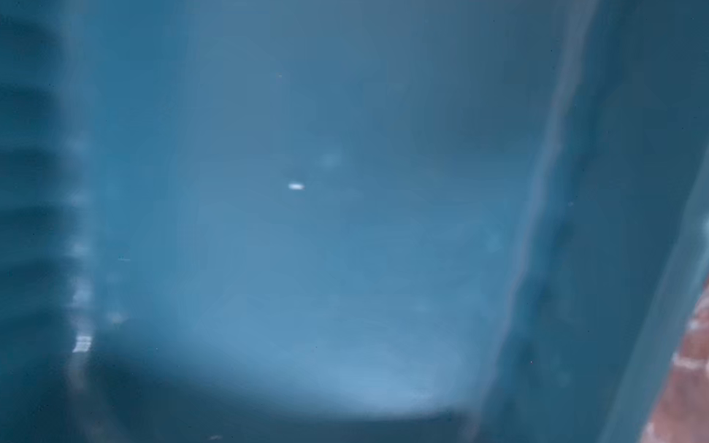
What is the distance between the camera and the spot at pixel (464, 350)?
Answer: 14.0 centimetres
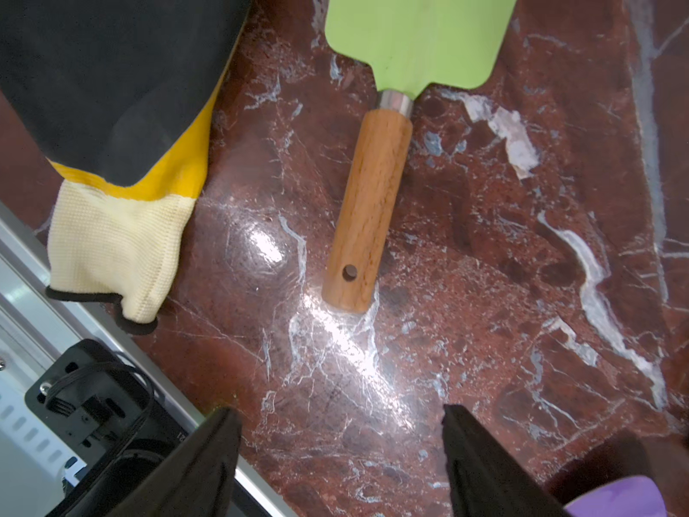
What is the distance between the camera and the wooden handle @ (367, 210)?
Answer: 11.9 centimetres
